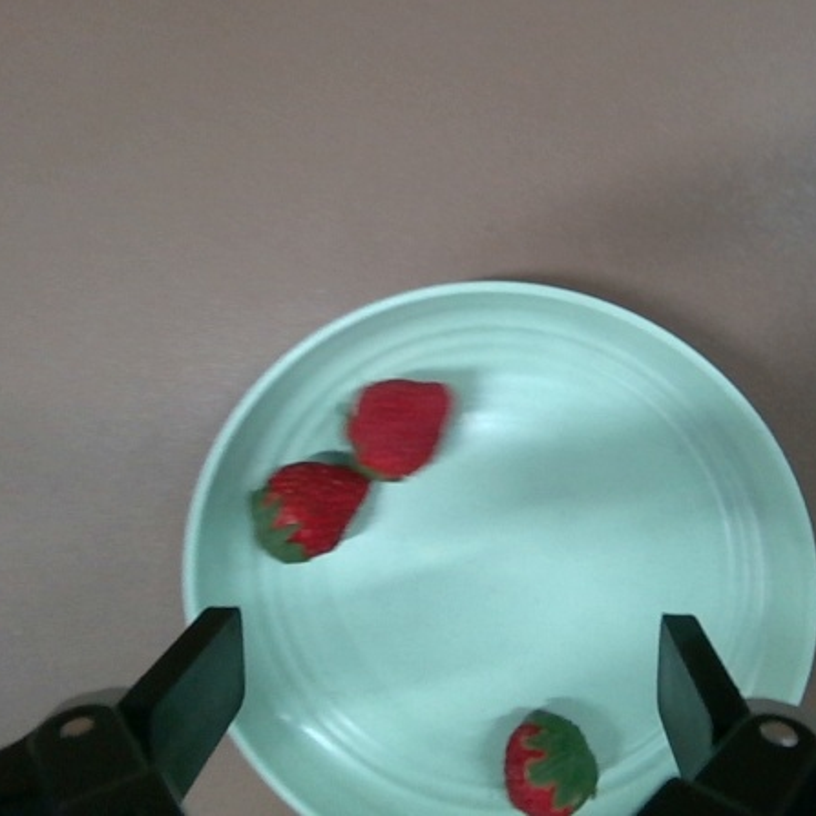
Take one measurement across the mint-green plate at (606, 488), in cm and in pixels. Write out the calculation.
Real size ≈ 19.5 cm
Edges: (185, 549), (813, 549)
Size in the image = 813 − 185 = 628 px
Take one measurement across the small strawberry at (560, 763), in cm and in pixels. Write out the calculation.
Real size ≈ 2.9 cm
Edges: (506, 763), (596, 763)
Size in the image = 596 − 506 = 90 px
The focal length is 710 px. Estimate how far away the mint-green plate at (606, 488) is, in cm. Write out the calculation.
Distance from the camera = focal length × real size / size in the image = 710 × 19.5 / 628 = 22.0 cm
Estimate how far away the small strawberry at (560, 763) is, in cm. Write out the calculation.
Distance from the camera = focal length × real size / size in the image = 710 × 2.9 / 90 = 22.9 cm
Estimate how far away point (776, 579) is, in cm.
21.8
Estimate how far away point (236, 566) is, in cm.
23.8
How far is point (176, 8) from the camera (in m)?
0.23
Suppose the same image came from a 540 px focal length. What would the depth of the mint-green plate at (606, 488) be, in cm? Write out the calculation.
Distance from the camera = focal length × real size / size in the image = 540 × 19.5 / 628 = 16.8 cm
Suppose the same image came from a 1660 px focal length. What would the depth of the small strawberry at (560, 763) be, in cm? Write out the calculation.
Distance from the camera = focal length × real size / size in the image = 1660 × 2.9 / 90 = 53.5 cm
